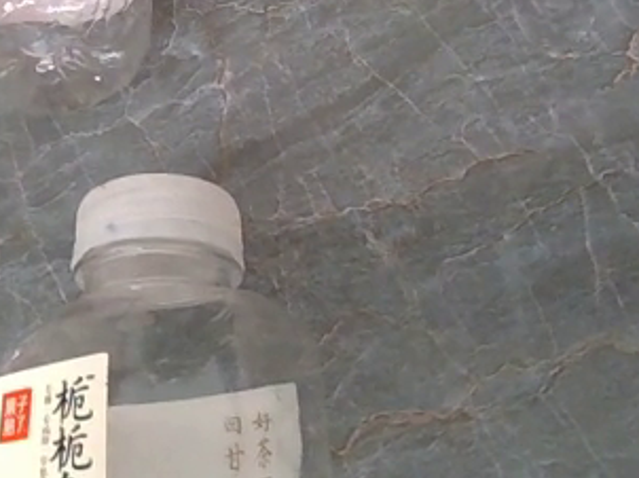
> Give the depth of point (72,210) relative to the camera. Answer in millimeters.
242 mm
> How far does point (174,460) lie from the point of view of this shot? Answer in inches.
6.6 in
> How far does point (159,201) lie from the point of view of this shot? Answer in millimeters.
182 mm
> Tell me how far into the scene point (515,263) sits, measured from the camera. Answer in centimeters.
19.5 cm
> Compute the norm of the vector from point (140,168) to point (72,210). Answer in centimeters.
2.5 cm
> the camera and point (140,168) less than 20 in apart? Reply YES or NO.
YES
